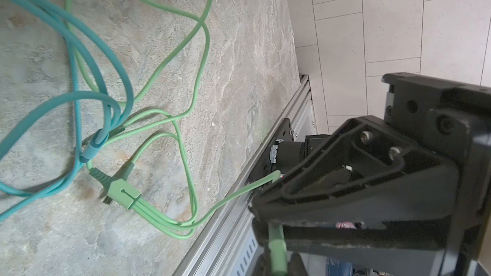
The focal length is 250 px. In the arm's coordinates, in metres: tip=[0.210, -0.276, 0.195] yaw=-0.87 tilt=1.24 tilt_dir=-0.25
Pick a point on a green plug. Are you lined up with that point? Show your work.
Green plug: pixel (277, 248)
Going straight down, the gripper lands at: (25, 213)
Error right in the image ~ -0.007 m, after correcting for the viewing angle (in raw pixels, the point is right of the landing spot)
Error up in the image ~ 0.006 m, after correcting for the viewing angle (in raw pixels, the point is below the landing spot)
Image right, in the arm's axes = (cos(yaw), sin(yaw)) = (cos(-0.87), sin(-0.87)) = (0.645, -0.764)
Image up, in the arm's axes = (-sin(yaw), cos(yaw)) = (0.764, 0.645)
Move = error right * image right + error up * image up = -0.007 * (0.645, -0.764) + 0.006 * (0.764, 0.645) = (0.000, 0.009) m
New position = tip + move = (0.210, -0.276) + (0.000, 0.009) = (0.210, -0.267) m
Distance to move = sqrt(0.000**2 + 0.009**2) = 0.009 m
Lined up (within 0.02 m)? 0.009 < 0.02, so yes
